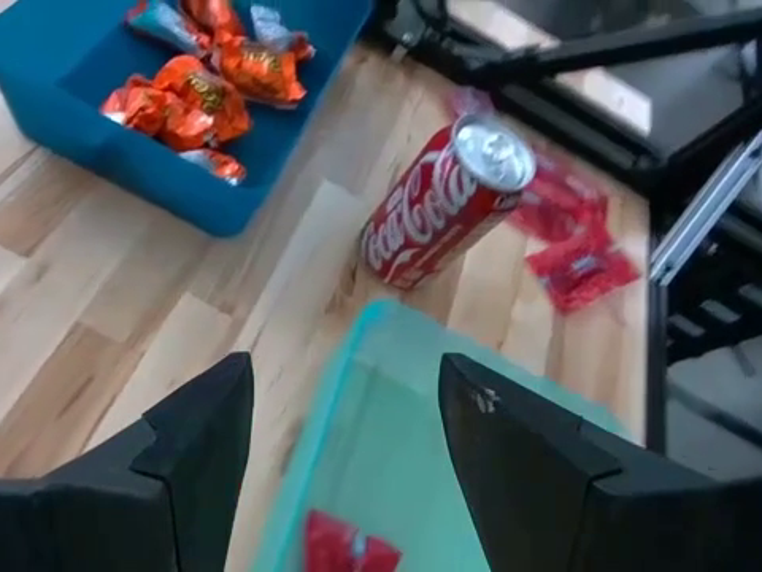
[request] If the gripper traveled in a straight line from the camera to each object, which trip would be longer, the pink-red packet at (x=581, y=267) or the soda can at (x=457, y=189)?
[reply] the pink-red packet
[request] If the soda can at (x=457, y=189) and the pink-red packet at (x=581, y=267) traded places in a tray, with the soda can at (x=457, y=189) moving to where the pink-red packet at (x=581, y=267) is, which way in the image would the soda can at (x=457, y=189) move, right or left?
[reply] right
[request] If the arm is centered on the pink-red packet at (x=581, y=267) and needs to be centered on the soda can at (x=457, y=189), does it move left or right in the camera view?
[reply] left
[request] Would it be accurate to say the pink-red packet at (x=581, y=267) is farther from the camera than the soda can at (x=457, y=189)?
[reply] yes
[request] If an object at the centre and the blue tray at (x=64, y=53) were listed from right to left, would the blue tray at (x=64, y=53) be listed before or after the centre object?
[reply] after
